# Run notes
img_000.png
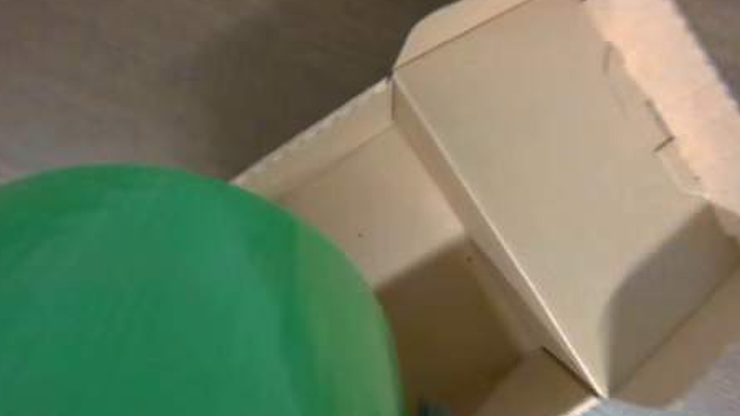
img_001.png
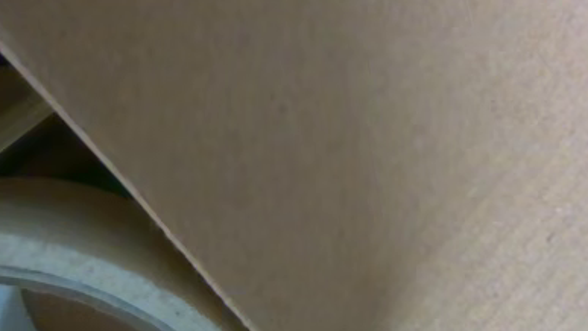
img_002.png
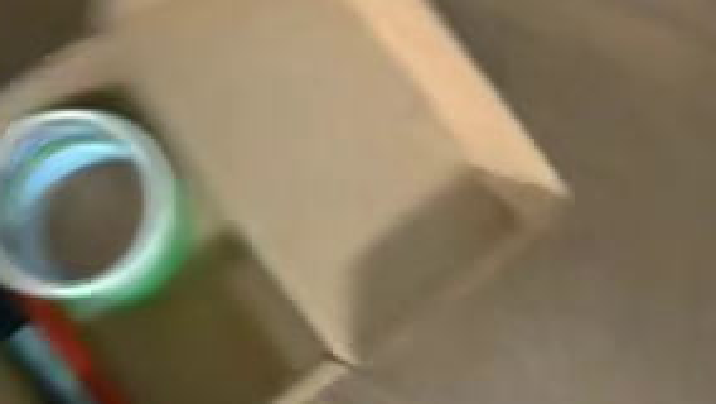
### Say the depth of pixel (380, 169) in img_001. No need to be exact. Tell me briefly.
Maybe 7 centimetres.

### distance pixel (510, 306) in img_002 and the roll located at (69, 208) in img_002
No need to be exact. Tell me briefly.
approx 26 centimetres

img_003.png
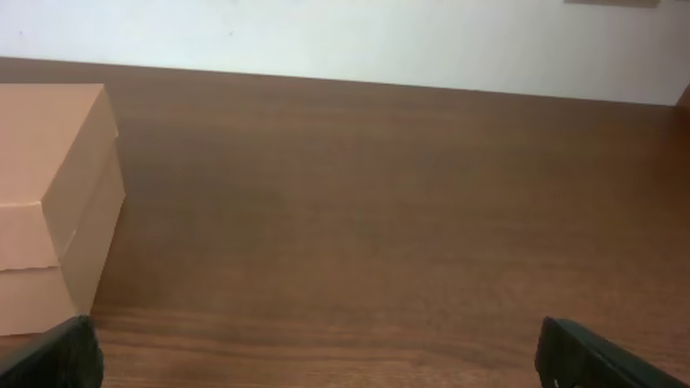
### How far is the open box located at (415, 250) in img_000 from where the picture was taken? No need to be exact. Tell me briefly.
Estimated at 36 centimetres.

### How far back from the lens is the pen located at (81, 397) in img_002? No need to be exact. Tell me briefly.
Depth: 44 centimetres.

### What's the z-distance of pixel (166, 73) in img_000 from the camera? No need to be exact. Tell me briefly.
About 37 centimetres.

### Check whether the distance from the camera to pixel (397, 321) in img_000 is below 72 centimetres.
Yep

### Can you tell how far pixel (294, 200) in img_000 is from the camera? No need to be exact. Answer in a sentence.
The camera is 37 centimetres from pixel (294, 200) in img_000.

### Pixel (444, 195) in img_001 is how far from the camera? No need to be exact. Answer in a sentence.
It's roughly 8 centimetres from the lens.

